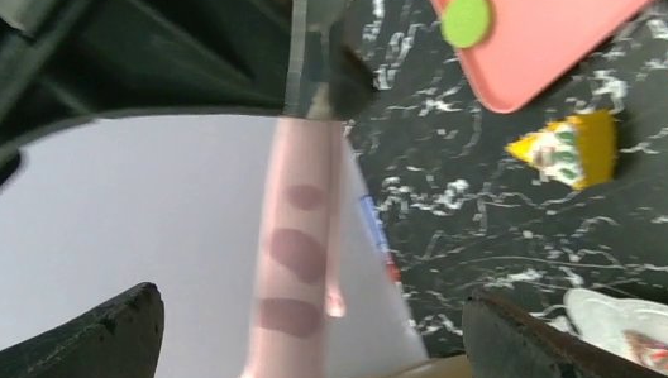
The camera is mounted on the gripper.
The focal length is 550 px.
The spot at pixel (471, 127) lies at roughly 505 mm from the camera.
Of the spot at pixel (421, 175) and the spot at pixel (33, 123), the more remote from the camera is the spot at pixel (421, 175).
Relative to the camera, the spot at pixel (471, 121) sits at a depth of 503 mm.
Checking the spot at pixel (385, 103) against the spot at pixel (581, 138), the one with less depth is the spot at pixel (581, 138).
As the crow flies, the spot at pixel (385, 103) to the spot at pixel (581, 138) is 297 mm.
The range from the camera to the spot at pixel (530, 272) is 476 mm.
